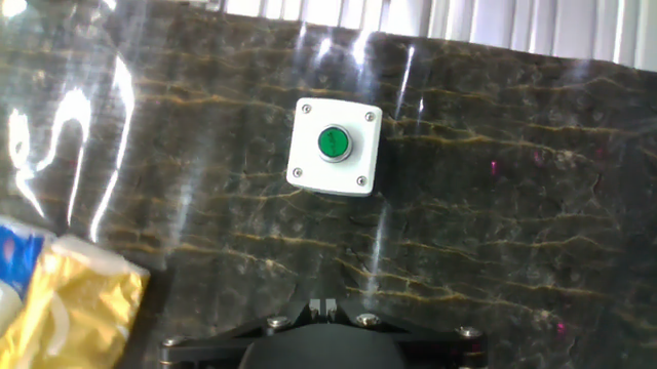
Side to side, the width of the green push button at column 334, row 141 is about 2.4cm.
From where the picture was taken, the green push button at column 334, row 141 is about 35.4cm away.
